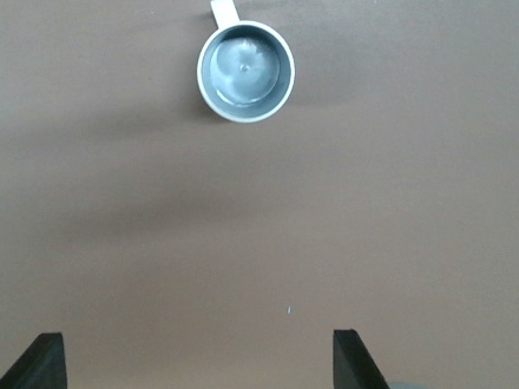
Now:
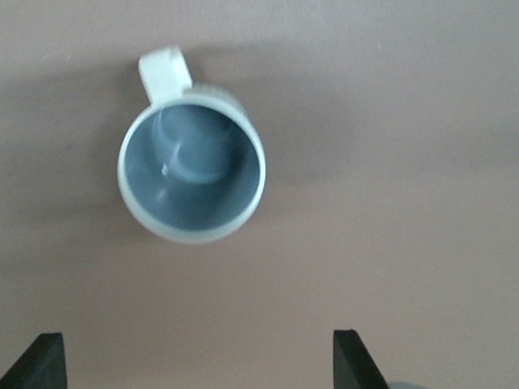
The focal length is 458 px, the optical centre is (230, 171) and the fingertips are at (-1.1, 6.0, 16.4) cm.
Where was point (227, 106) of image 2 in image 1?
[272, 31]
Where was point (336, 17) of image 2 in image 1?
out of view
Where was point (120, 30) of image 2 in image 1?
out of view
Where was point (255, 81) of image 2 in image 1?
[287, 29]
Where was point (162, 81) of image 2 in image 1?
[225, 17]
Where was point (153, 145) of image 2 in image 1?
[213, 73]
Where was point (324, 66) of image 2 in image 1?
[336, 17]
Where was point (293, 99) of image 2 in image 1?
[314, 42]
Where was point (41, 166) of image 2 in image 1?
[129, 93]
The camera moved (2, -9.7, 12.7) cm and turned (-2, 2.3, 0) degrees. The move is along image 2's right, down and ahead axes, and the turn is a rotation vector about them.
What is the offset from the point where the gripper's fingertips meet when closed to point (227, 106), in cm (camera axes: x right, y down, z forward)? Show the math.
In image 1: (272, 31)
Lens distortion: small
Without the rotation = (272, 31) rotated by (2, -2.3, 0) degrees = (254, 14)
Shift in y = 14 − 106 = -92 px
Pixels from centre = 14 − 171 = -157 px
Depth = (focal length × move down − pixels from centre × move ahead) ÷ shift = (458 × (-9.7) − (-157) × 12.7) ÷ (-92) = (-4442.6 − (-1993.9)) ÷ (-92) = -2448.7 ÷ (-92) = 26.6 cm
Right of the camera = (x − centre x) × depth ÷ focal length = (227 − 230) × 26.6 ÷ 458 = -0.2 cm
Down from the camera = (y − centre y) × depth ÷ focal length = (106 − 171) × 26.6 ÷ 458 = -3.8 cm
Offset = (right, down, depth) − fingertips = (-0.2, -3.8, 26.6) − (-1.1, 6.0, 16.4) = (0.9, -9.8, 10.2) cm
Between the fingers? no
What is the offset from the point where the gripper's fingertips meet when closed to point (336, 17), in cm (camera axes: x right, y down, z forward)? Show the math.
In image 1: out of view, so can't triangulate
Depth ≈ 32.6 cm
Right of the camera = (x − centre x) × depth ÷ focal length = (336 − 230) × 32.6 ÷ 458 = 7.5 cm
Down from the camera = (y − centre y) × depth ÷ focal length = (17 − 171) × 32.6 ÷ 458 = -11.0 cm
Offset = (right, down, depth) − fingertips = (7.5, -11.0, 32.6) − (-1.1, 6.0, 16.4) = (8.6, -17.0, 16.2) cm
Between the fingers? no
